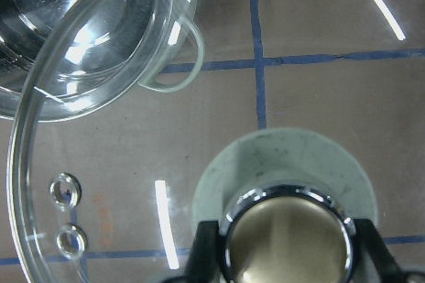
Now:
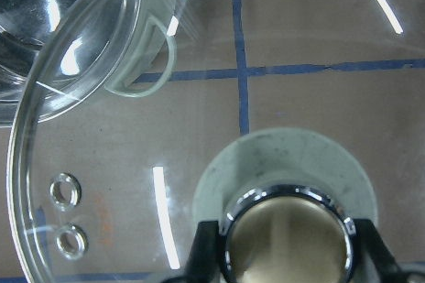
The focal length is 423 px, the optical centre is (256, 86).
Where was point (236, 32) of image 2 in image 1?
[255, 25]
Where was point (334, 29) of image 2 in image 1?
[350, 22]
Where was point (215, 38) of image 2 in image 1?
[236, 31]
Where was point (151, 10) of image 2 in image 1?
[184, 10]
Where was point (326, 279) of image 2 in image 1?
moved
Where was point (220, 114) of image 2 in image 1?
[240, 103]
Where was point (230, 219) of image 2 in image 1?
moved
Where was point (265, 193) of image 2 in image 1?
moved
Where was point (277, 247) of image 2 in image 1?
moved
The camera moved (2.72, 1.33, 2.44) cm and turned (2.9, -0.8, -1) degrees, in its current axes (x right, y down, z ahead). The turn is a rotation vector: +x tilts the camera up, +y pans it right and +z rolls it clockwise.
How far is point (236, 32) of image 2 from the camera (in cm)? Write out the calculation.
Same point in image 1: (255, 25)
Lens distortion: small
With the camera's turn undone = (255, 25) rotated by (-2.9, 0.8, 1) degrees = (262, 47)
Disparity in x = 262 - 236 = 26 px
Pixels from centre = 262 - 256 = 6 px
Depth = (focal length * move right - pixels from centre * move ahead) / disparity = (423 * 2.72 - 6 * 2.44) / 26 = (1150.56 - 14.64) / 26 = 1135.92 / 26 = 43.7 cm
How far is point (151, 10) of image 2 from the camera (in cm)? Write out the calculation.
Same point in image 1: (184, 10)
Lens distortion: small
With the camera's turn undone = (184, 10) rotated by (-2.9, 0.8, 1) degrees = (192, 31)
Disparity in x = 192 - 151 = 41 px
Pixels from centre = 192 - 256 = -64 px
Depth = (focal length * move right - pixels from centre * move ahead) / disparity = (423 * 2.72 - (-64) * 2.44) / 41 = (1150.56 - (-156.16)) / 41 = 1306.72 / 41 = 31.9 cm
